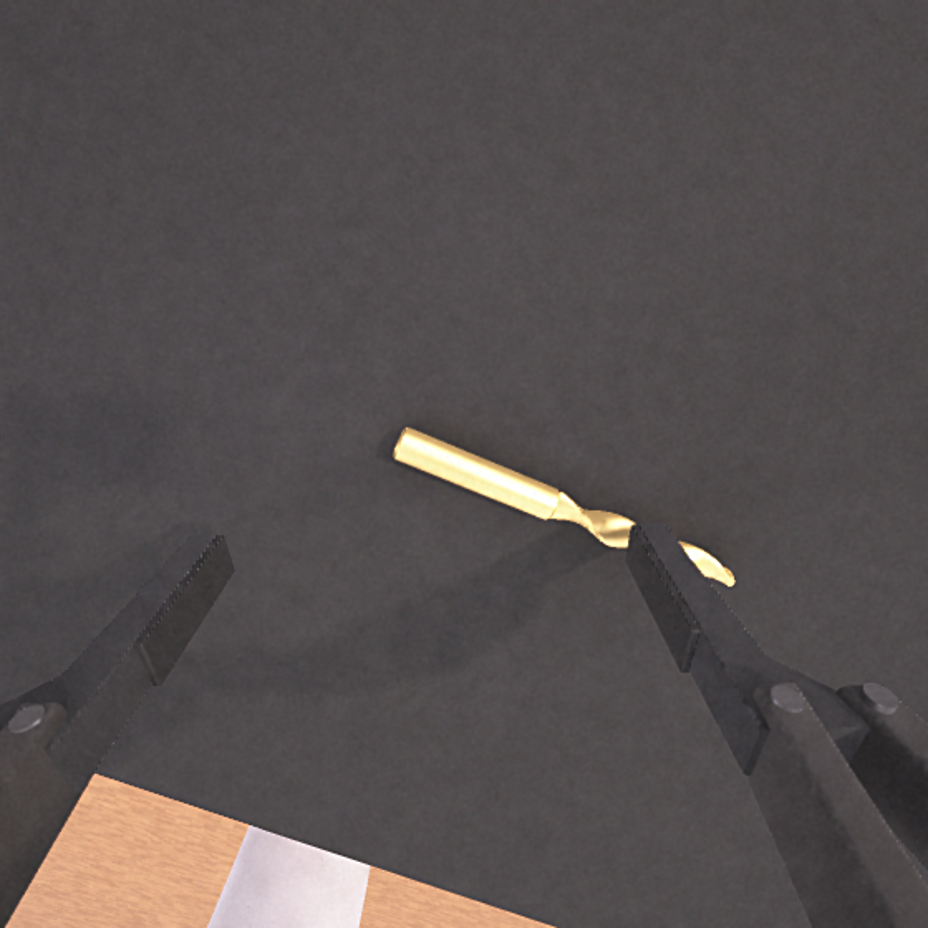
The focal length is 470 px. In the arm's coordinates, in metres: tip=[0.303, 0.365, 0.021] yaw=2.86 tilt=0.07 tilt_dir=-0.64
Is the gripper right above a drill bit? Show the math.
Drill bit: pixel (527, 494)
Where the gripper would land: (435, 516)
Offset right in the picture ≈ 0.027 m
Offset up in the picture ≈ 0.013 m
Picture right, in the arm's axes = (cos(yaw), sin(yaw)) = (cos(2.86), sin(2.86)) = (-0.961, 0.278)
Picture up, in the arm's axes = (-sin(yaw), cos(yaw)) = (-0.278, -0.961)
Move = offset right · picture right + offset up · picture up = 0.027 · (-0.961, 0.278) + 0.013 · (-0.278, -0.961) = (-0.030, -0.005) m
Goal = tip + move = (0.303, 0.365) + (-0.030, -0.005) = (0.273, 0.360) m
Distance to move = √((-0.030)² + (-0.005)²) = 0.030 m
Lined up (within 0.02 m)? 0.030 ≥ 0.02, so no
